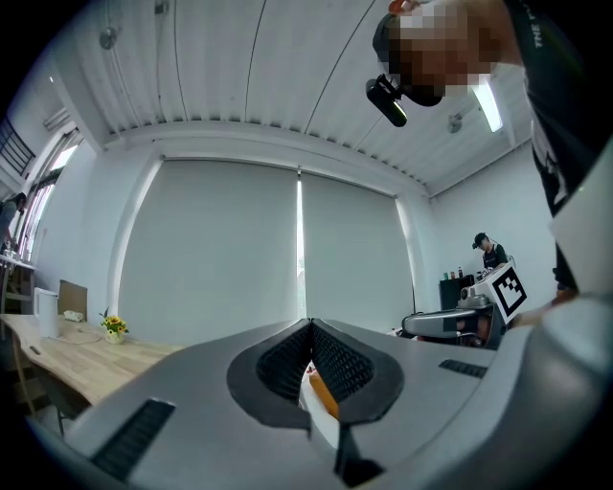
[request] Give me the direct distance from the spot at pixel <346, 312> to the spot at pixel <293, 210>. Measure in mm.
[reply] 1235mm
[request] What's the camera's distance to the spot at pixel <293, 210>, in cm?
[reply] 155.9cm
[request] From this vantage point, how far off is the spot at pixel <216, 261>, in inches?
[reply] 45.7in
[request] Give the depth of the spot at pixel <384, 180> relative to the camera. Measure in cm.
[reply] 201.1cm
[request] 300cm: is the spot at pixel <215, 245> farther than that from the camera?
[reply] nope
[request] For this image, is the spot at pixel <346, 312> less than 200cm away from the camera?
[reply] yep
